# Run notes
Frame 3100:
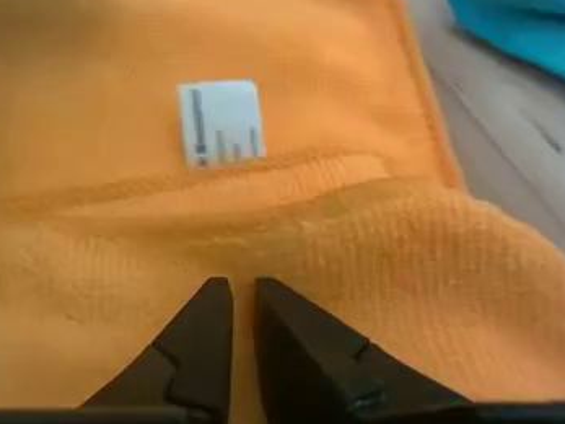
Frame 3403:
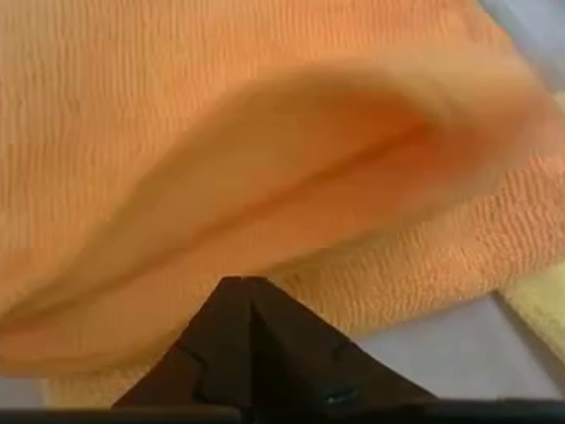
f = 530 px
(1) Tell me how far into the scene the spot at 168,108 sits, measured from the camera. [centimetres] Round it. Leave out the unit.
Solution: 14
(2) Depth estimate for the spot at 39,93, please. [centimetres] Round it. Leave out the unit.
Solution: 13
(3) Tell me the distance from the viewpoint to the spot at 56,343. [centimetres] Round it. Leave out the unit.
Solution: 12
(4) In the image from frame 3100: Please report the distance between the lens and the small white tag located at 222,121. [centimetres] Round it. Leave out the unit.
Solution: 13
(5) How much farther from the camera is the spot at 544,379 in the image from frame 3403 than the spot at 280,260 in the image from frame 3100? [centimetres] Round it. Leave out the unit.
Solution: 5
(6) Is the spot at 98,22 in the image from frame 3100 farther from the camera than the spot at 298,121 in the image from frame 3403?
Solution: yes
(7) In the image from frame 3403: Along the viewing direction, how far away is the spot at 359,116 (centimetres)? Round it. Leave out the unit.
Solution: 13
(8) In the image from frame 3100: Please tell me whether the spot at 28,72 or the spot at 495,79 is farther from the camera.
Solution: spot at 495,79
